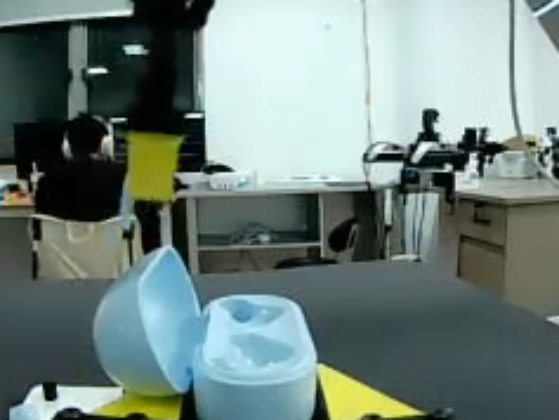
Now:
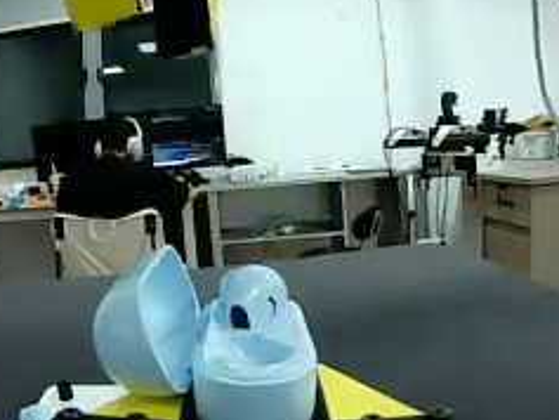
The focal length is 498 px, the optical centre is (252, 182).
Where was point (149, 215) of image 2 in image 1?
[127, 220]
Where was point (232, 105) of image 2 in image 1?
[214, 111]
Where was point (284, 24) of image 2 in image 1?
[270, 34]
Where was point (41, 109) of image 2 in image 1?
[24, 107]
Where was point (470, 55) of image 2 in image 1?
[452, 73]
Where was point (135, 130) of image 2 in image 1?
[109, 131]
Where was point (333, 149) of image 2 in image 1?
[312, 160]
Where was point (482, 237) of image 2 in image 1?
[457, 254]
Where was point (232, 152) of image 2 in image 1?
[212, 158]
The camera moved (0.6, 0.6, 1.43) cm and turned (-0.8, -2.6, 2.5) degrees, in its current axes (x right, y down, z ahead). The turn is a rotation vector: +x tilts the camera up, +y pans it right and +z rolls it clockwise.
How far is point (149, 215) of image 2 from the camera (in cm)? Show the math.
In image 1: (127, 220)
Lens distortion: small
Corrected for the turn = (127, 220) rotated by (0.8, 2.6, -2.5) degrees = (152, 218)
Parallax in x = 152 - 149 = 3 px, too small to triangulate
Depth ≈ 172.8 cm
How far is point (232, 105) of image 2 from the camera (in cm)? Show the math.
In image 1: (214, 111)
Lens distortion: small
Corrected for the turn = (214, 111) rotated by (0.8, 2.6, -2.5) degrees = (233, 105)
Parallax in x = 233 - 232 = 1 px, too small to triangulate
Depth ≈ 273.5 cm
